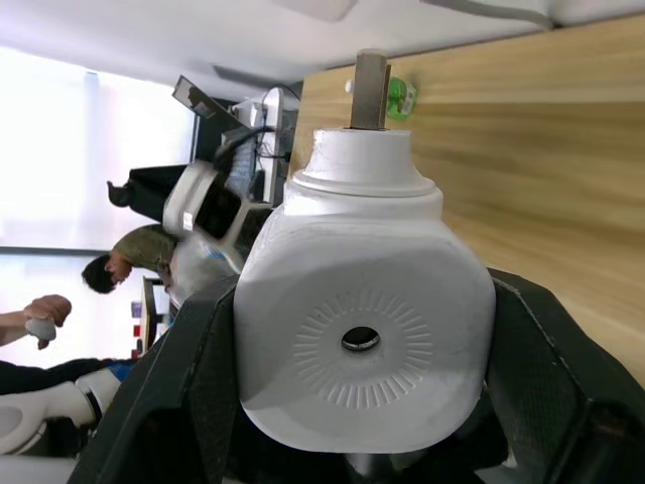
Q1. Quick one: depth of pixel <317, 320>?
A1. Roughly 8.2 centimetres.

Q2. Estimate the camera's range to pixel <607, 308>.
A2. Its depth is about 25.6 centimetres.

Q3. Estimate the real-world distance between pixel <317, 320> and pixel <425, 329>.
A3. ~2.3 centimetres

